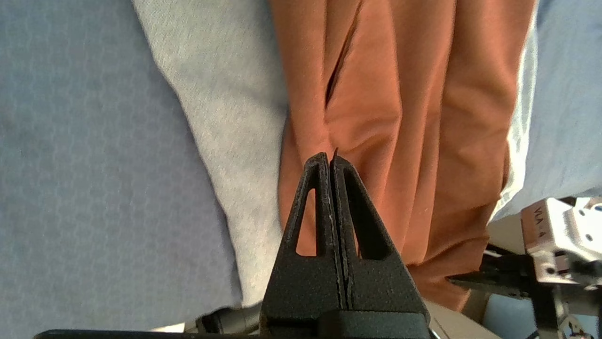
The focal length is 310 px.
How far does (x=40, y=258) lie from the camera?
154mm

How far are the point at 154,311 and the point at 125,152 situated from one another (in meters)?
0.11

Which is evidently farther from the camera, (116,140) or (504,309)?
(504,309)

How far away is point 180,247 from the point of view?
0.624 ft

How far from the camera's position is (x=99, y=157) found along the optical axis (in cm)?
15.3

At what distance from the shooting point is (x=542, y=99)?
463 millimetres

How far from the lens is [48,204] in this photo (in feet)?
0.48

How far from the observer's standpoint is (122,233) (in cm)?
16.9

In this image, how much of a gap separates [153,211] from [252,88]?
9.1cm

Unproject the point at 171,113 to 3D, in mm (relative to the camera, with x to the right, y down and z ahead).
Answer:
(-70, -33, 166)

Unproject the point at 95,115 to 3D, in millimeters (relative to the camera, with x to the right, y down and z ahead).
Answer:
(-100, -29, 147)

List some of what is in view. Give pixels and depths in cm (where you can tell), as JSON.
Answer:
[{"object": "brown cloth", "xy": [413, 117]}, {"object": "denim", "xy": [225, 93], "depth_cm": 17.1}]

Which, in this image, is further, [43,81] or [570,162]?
[570,162]

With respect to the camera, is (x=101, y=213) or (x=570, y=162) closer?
(x=101, y=213)

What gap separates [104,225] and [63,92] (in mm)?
69

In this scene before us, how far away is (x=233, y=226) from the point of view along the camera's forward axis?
0.656ft

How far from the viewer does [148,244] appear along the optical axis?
0.18 metres

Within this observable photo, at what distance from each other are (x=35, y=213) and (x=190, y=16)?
0.12 metres
